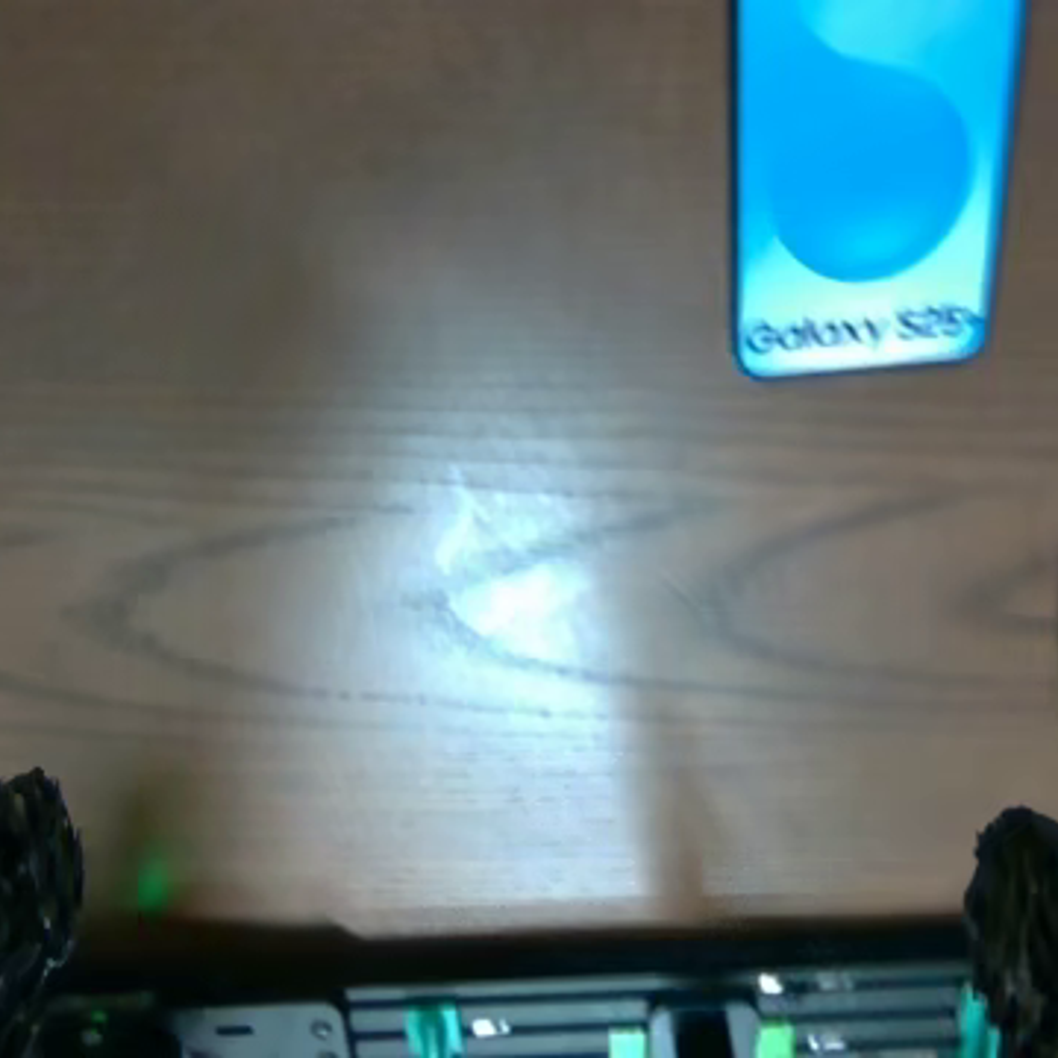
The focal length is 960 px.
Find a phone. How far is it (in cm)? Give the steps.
Pixel: (877, 77)
Opposite edges: (736, 189), (1003, 189)
Span in the image = 1003 - 736 = 267 px
Actual span ~ 7.4 cm
Distance = focal length * actual span / span in the image = 960 * 7.4 / 267 = 26.6 cm
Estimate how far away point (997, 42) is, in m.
0.24
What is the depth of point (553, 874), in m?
0.39
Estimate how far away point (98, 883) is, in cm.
38.8
